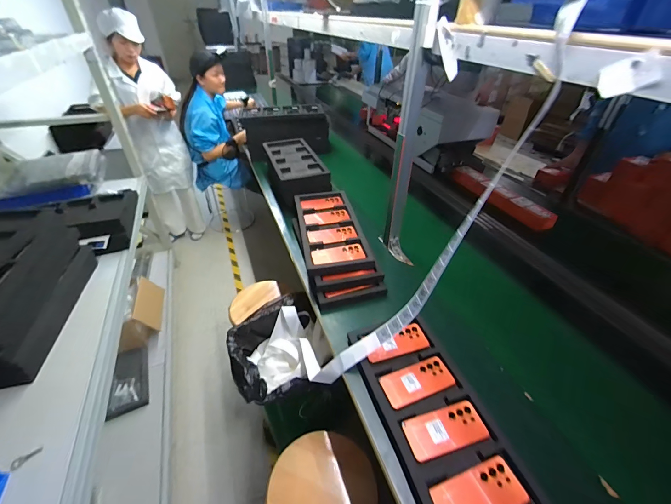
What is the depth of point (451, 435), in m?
0.67
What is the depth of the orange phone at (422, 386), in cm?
75.3
